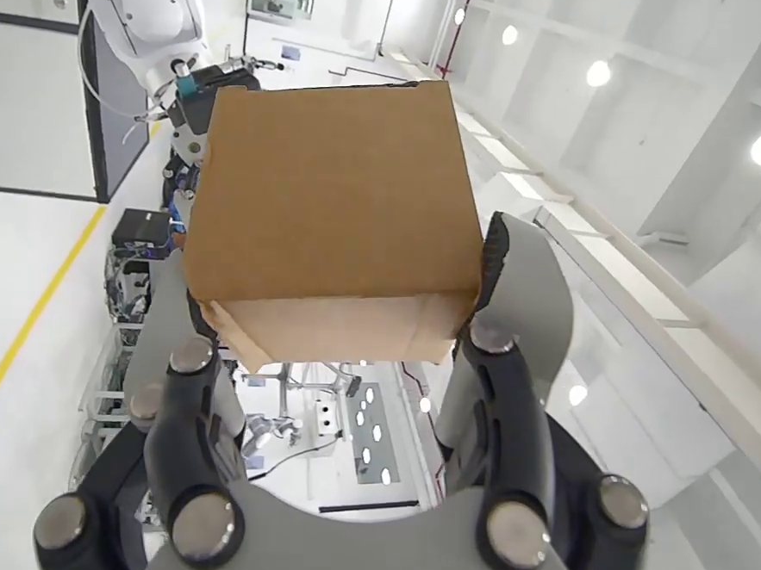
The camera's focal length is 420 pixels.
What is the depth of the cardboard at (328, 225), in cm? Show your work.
Actual span: about 7.3 cm
Edge pixels: (188, 230), (477, 221)
Apparent span = sqrt((477 - 188)^2 + (230 - 221)^2) = 289 px
Depth = focal length * actual span / apparent span = 420 * 7.3 / 289 = 10.6 cm
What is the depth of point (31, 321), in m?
2.428
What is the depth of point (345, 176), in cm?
11.2
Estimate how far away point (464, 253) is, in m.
0.102
